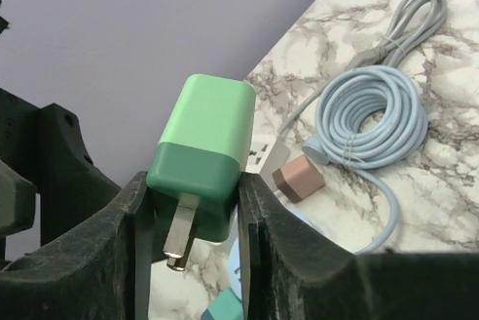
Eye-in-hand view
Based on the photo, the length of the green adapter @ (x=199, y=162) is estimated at 6.2 cm.
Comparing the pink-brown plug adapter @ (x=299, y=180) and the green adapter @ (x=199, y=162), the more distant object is the pink-brown plug adapter.
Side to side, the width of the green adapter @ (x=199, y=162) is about 2.6 cm.
